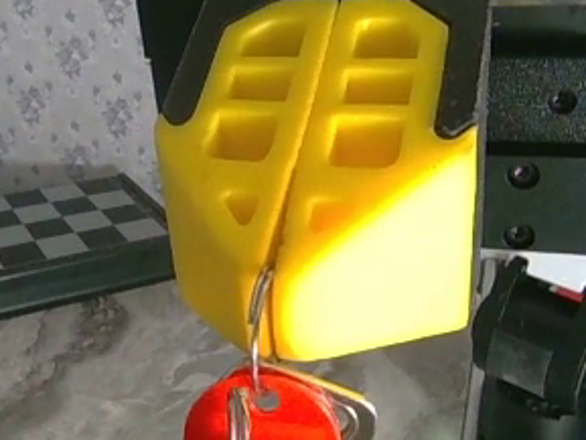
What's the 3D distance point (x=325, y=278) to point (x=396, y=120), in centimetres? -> Somewhere around 2.8 centimetres.
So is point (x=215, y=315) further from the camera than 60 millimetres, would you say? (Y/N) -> Y.
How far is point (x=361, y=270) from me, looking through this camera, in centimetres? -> Around 10.9 centimetres.
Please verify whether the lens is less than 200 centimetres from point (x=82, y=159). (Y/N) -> Y.
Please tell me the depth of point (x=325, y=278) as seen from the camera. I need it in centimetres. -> Maybe 10.6 centimetres.
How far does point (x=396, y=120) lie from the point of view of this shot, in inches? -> I'd estimate 4.7 inches.
